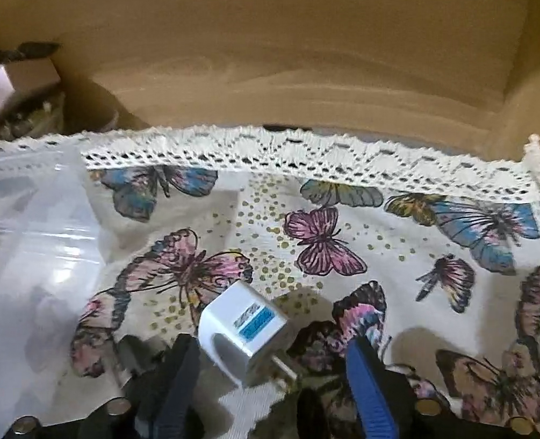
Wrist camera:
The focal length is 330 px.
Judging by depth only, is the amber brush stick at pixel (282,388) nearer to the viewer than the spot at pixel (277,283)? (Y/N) Amber brush stick not visible.
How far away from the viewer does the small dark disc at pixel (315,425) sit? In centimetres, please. About 12.4 cm.
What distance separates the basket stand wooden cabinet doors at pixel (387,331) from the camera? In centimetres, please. Basket stand wooden cabinet doors not visible.
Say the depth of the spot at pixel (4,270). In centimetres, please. About 18.1 cm.
